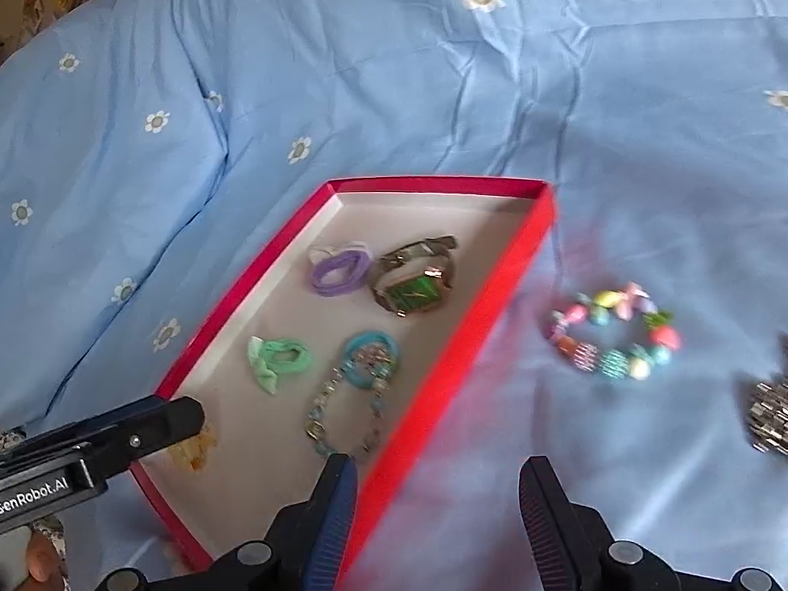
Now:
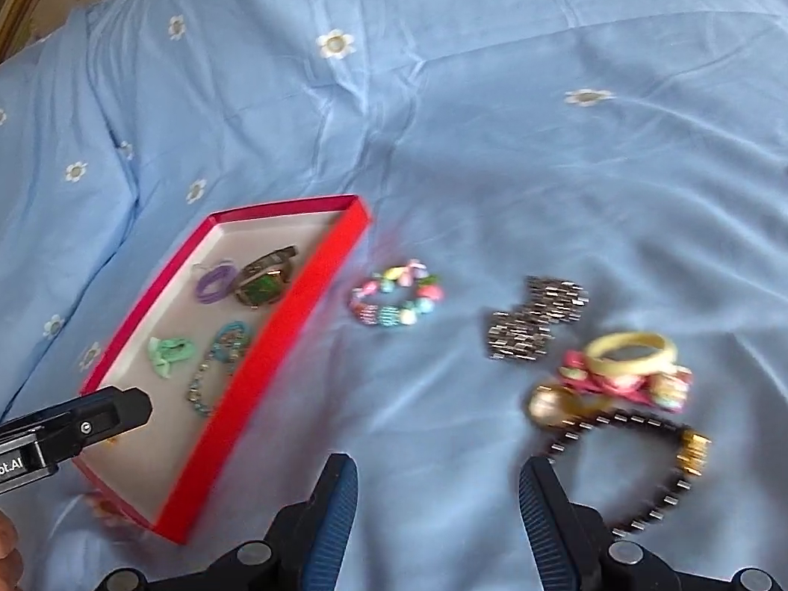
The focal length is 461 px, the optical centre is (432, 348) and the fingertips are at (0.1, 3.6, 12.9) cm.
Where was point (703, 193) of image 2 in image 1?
out of view
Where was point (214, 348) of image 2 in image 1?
[345, 366]
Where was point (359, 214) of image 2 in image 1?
[548, 207]
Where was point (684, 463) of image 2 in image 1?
out of view
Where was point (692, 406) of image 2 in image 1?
out of view
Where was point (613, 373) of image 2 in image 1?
out of view
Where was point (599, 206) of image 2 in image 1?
out of view
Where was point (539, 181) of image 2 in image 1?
[780, 204]
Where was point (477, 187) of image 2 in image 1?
[693, 194]
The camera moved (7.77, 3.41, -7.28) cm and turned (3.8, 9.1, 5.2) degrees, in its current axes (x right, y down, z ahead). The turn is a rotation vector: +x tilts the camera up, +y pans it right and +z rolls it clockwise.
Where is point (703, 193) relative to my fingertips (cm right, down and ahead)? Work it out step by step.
Same point in image 1: out of view, so can't triangulate
Depth by eye ≈ 23.7 cm
Right of the camera ≈ 16.7 cm
Down from the camera ≈ -9.5 cm
From the fingertips = (right, down, depth) - fingertips = (16.7, -9.5, 23.7) - (0.1, 3.6, 12.9) = (16.6, -13.1, 10.8) cm
Between the fingers? no
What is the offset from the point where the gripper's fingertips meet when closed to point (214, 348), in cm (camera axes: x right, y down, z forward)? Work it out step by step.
Same point in image 1: (345, 366)
Lens distortion: large, but it mostly cancels out here
With the camera's turn undone = (345, 366) rotated by (-3.8, -9.1, -5.2) degrees = (269, 410)
Disparity in y = 410 - 348 = 62 px
Pixels from centre = 410 - 348 = 62 px
Depth = (focal length · move down - pixels from centre · move ahead) / disparity = (461 · 3.41 - 62 · (-7.28)) / 62 = (1572.01 - (-451.36)) / 62 = 2023.37 / 62 = 32.6 cm
Right of the camera ≈ -16.8 cm
Down from the camera ≈ 0.0 cm
From the fingertips = (right, down, depth) - fingertips = (-16.8, 0.0, 32.6) - (0.1, 3.6, 12.9) = (-16.9, -3.6, 19.7) cm
Between the fingers? no
